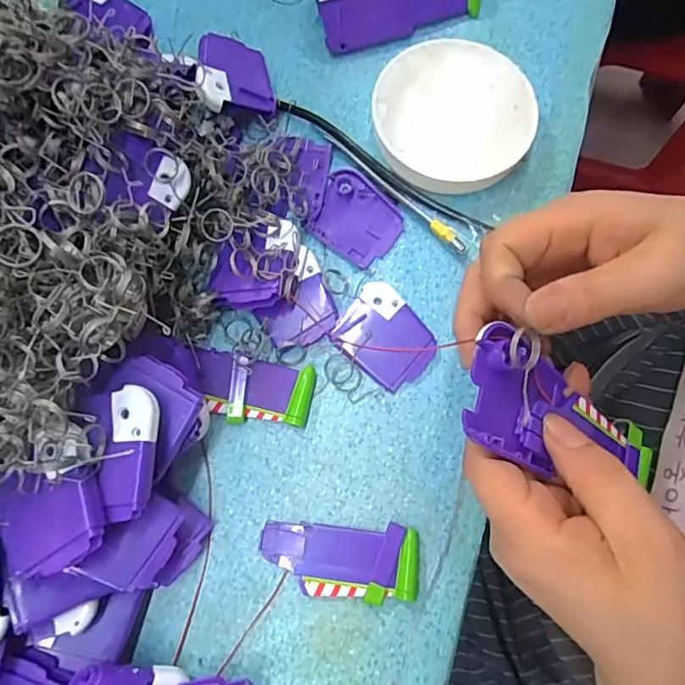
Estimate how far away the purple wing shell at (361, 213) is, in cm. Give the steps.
Opposite edges: (326, 183), (398, 237)
Physical size ≈ 6.1 cm
Size in pixels = √((398 − 326)² + (237 − 183)²) = 90 px
Focal length ≈ 530 px
Distance from the camera = focal length × physical size ÷ size in pixels = 530 × 6.1 ÷ 90 = 35.9 cm
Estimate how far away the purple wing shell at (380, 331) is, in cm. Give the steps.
Opposite edges: (351, 303), (424, 371)
Physical size ≈ 6.4 cm
Size in pixels = √((424 − 351)² + (371 − 303)²) = 100 px
Distance from the camera = focal length × physical size ÷ size in pixels = 530 × 6.4 ÷ 100 = 33.9 cm
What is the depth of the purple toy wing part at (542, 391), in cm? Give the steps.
Opposite edges: (470, 369), (652, 463)
Physical size ≈ 9.2 cm
Size in pixels = √((652 − 470)² + (463 − 369)²) = 205 px
Distance from the camera = focal length × physical size ÷ size in pixels = 530 × 9.2 ÷ 205 = 23.8 cm
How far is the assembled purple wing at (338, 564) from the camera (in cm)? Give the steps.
Opposite edges: (259, 552), (419, 554)
Physical size ≈ 9.2 cm
Size in pixels = √((419 − 259)² + (554 − 552)²) = 160 px
Distance from the camera = focal length × physical size ÷ size in pixels = 530 × 9.2 ÷ 160 = 30.5 cm
